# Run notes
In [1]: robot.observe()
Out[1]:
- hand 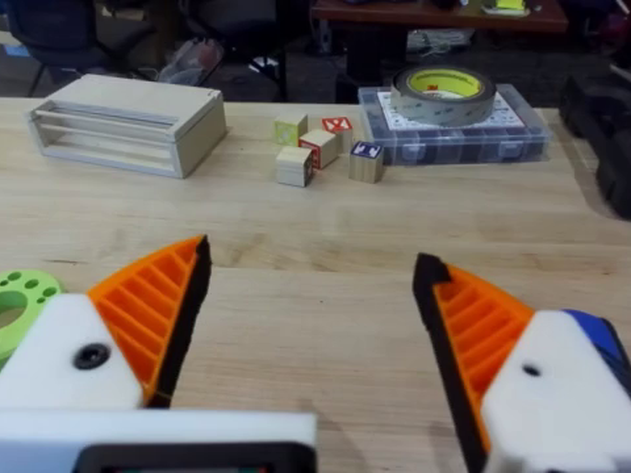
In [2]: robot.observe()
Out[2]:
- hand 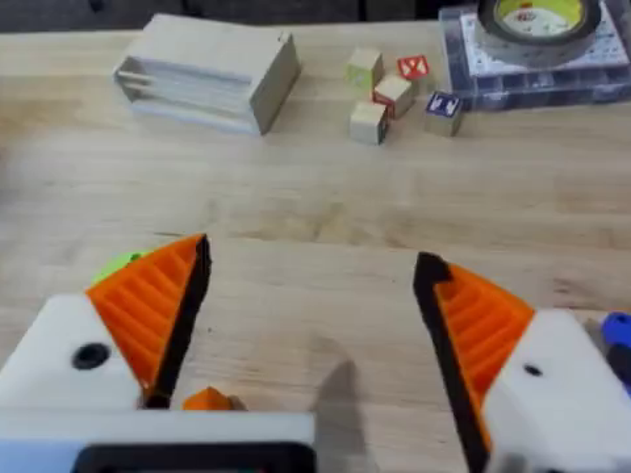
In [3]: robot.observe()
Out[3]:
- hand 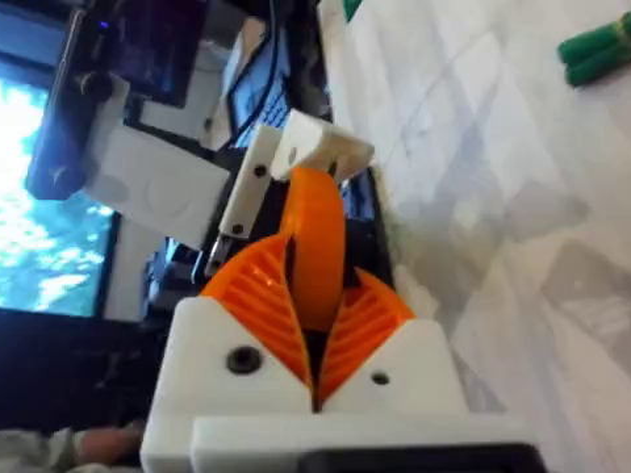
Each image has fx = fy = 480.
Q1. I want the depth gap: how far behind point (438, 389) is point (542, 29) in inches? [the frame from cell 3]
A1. Roughly 8.2 inches

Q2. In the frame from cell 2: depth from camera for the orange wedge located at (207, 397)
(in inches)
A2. Roughly 14.0 inches

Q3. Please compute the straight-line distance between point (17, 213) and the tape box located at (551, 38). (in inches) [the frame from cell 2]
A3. Roughly 22.7 inches

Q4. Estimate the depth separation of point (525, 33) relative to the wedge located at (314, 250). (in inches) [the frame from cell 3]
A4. Roughly 7.1 inches

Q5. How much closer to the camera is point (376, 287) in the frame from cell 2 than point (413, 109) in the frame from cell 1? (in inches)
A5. 3.8 inches

